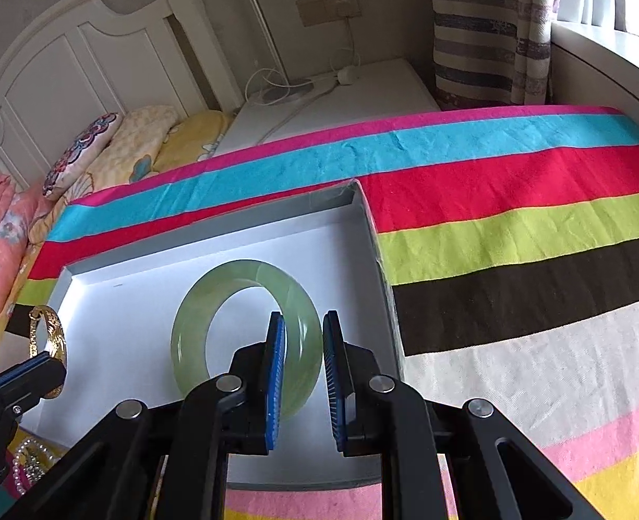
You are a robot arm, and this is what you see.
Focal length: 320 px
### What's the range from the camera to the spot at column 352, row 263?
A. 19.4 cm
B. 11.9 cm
A

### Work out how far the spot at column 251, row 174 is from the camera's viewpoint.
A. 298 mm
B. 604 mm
A

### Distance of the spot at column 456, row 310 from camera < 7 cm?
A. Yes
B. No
B

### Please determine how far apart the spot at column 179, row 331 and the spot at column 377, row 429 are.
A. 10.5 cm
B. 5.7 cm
A

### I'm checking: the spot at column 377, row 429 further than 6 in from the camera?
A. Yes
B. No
B

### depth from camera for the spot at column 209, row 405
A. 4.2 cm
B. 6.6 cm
B

